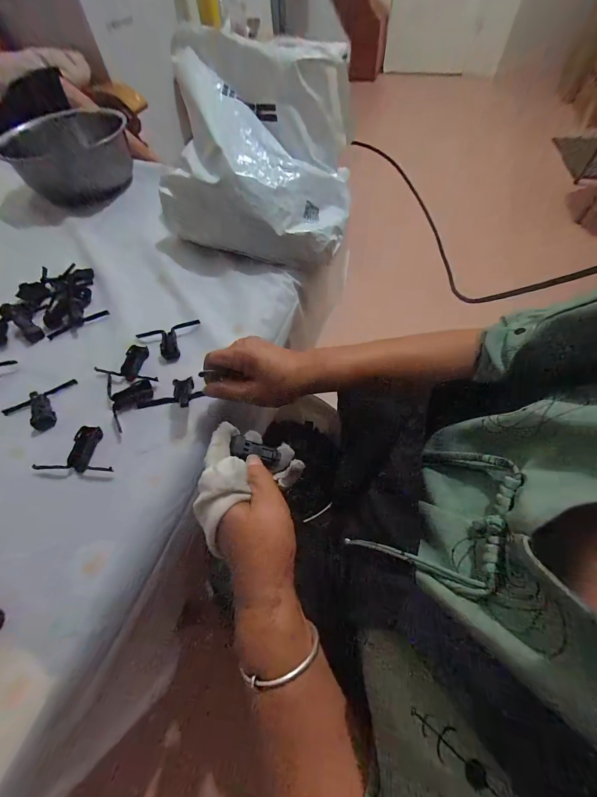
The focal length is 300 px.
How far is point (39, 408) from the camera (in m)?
0.347
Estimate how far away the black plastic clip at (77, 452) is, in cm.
32.4
